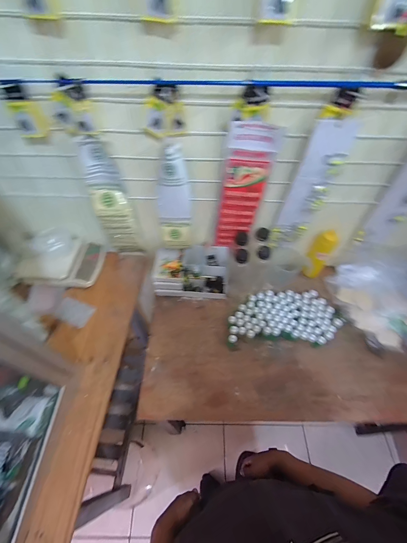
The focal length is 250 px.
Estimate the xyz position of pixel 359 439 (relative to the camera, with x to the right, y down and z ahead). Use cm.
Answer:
(72.2, 77.6, 115.9)

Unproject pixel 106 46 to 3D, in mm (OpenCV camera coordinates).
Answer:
(-166, -387, 432)

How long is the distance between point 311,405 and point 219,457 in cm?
79.3

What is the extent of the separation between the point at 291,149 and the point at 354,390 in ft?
2.12

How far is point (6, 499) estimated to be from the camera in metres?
0.44

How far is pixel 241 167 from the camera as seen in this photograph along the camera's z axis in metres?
0.58

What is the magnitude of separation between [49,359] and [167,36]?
1.981ft

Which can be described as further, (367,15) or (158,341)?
(158,341)

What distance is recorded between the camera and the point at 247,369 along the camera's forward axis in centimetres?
71.0

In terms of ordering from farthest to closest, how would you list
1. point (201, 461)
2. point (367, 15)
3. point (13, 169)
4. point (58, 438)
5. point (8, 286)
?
point (201, 461) > point (8, 286) > point (13, 169) > point (58, 438) > point (367, 15)

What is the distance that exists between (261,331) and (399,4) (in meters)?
0.68

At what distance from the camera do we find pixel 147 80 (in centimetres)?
46.8

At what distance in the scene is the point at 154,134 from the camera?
20.87 inches

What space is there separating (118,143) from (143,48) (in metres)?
0.18

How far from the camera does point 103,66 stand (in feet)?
1.50

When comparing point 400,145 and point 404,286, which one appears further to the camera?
point 404,286

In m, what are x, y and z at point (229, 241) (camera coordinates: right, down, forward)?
(0.082, -0.095, 0.782)

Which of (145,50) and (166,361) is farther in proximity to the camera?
(166,361)

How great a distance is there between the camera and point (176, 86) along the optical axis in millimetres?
463

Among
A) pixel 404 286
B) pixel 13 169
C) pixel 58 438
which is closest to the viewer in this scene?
pixel 58 438

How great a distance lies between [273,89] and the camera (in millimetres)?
452

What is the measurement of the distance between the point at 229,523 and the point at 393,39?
72.7 cm

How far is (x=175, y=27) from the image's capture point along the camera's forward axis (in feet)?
1.30
